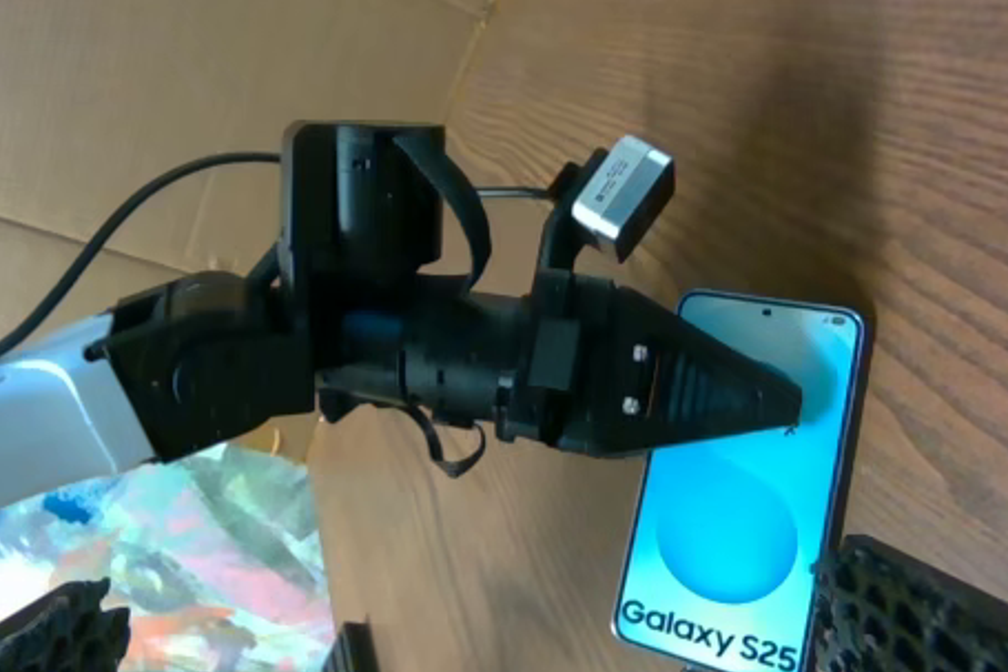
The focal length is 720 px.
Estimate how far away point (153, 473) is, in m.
0.952
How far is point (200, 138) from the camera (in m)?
0.776
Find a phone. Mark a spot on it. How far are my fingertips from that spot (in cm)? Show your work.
Where the fingertips would meet: pixel (439, 619), depth ≈ 9.5 cm
Phone: pixel (741, 493), depth ≈ 28.9 cm
Forward = object depth − fingertip depth = 28.9 − 9.5 = 19.4 cm
Right of the fingertips ≈ 12.1 cm
Down from the fingertips ≈ 2.1 cm
Total distance = √(forward² + right² + down²) = √(19.4² + 12.1² + 2.1²) = 23.0 cm
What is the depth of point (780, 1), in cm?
37.0
